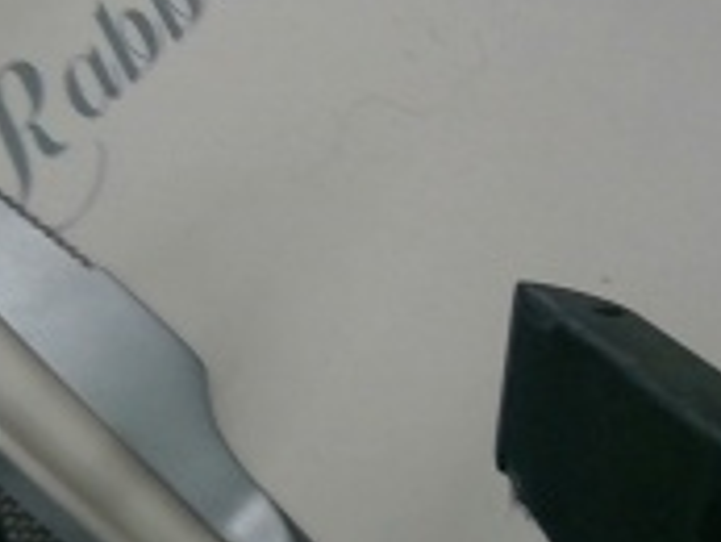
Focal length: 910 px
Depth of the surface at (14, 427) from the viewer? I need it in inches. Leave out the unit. 5.9
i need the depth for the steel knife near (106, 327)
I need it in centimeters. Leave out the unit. 16.1
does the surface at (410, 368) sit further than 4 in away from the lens yes
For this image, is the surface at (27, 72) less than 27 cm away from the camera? yes
